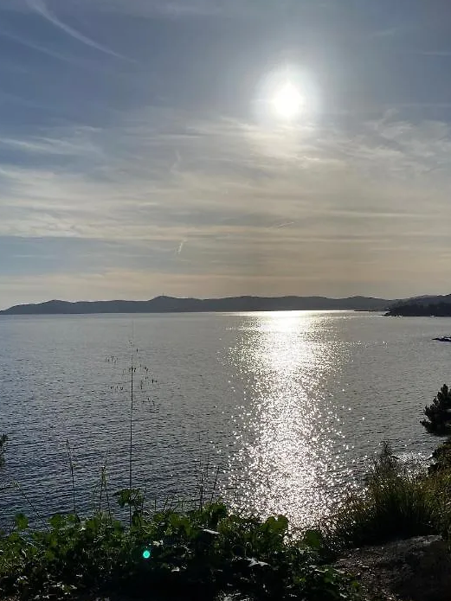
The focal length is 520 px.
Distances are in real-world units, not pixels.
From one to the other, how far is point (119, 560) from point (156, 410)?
141ft

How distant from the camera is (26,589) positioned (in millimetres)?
5234

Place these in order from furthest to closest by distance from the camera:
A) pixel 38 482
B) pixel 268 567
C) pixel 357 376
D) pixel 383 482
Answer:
1. pixel 357 376
2. pixel 38 482
3. pixel 383 482
4. pixel 268 567

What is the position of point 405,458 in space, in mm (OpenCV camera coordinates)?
(11000, 9758, 31774)

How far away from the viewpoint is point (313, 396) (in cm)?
5746

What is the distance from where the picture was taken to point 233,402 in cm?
5297

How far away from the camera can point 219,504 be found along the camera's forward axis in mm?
6160

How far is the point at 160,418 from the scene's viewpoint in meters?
44.6

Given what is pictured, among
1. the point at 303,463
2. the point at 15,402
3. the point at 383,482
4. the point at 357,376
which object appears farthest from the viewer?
the point at 357,376

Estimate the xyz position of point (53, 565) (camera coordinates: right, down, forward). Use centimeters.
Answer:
(-192, 296, 560)

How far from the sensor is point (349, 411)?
4851 centimetres

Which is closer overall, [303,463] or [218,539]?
[218,539]

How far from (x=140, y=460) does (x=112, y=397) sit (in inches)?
895

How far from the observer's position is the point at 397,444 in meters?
36.0

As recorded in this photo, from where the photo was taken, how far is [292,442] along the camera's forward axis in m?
39.7

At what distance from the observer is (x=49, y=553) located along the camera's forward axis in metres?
5.63

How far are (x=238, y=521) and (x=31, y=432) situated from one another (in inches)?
1466

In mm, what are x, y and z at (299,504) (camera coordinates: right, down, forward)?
(4043, 11146, 27880)

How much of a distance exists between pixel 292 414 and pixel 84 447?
2103 cm

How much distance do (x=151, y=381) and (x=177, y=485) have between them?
37407 mm

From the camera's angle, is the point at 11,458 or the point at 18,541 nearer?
the point at 18,541

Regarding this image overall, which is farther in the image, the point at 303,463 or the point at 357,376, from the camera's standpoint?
the point at 357,376

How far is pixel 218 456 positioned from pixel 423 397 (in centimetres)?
2783
